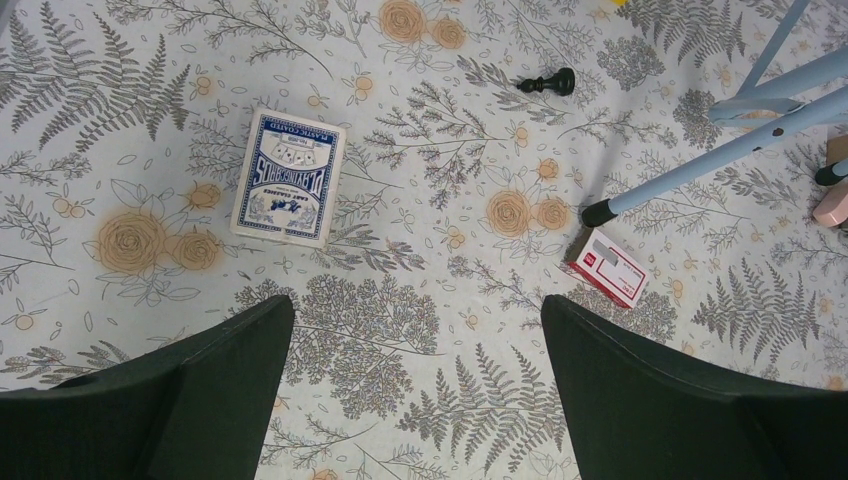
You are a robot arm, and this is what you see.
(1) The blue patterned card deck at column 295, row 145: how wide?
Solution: I'd put it at 6.5 cm.
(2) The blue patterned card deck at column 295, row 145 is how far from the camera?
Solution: Depth: 30.3 cm.
